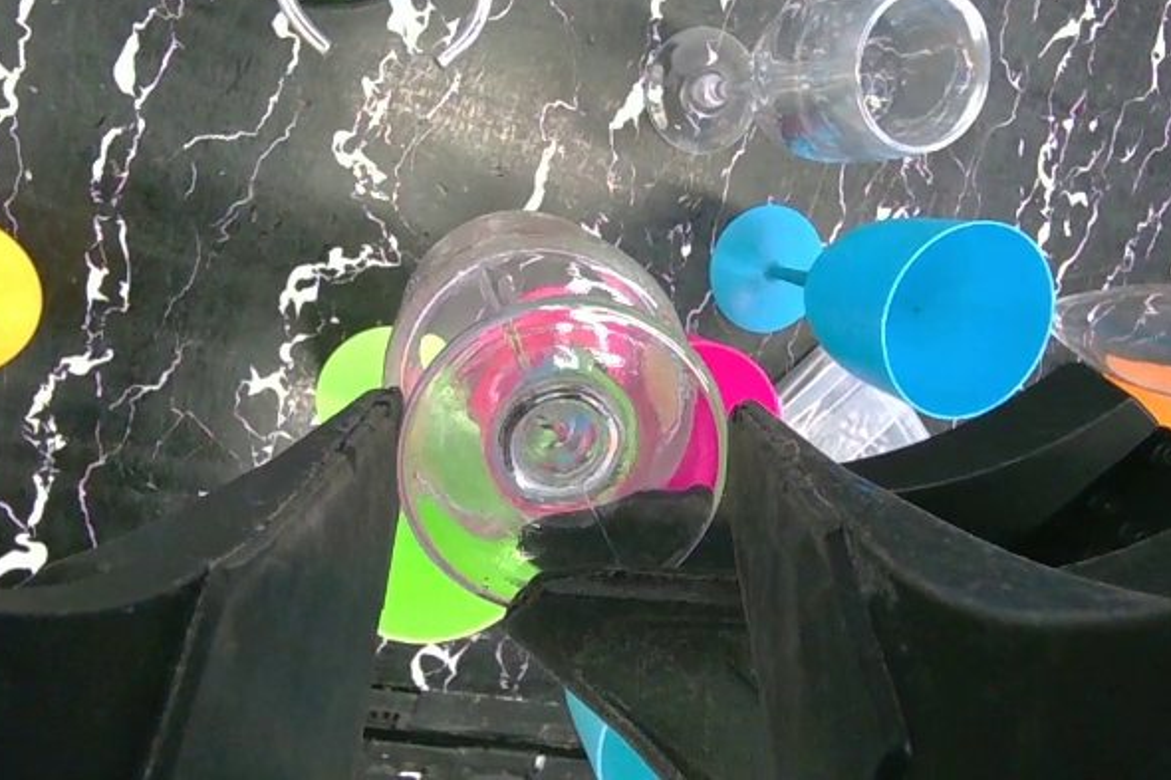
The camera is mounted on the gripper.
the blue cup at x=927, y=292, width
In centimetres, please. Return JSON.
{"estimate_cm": 10.0}
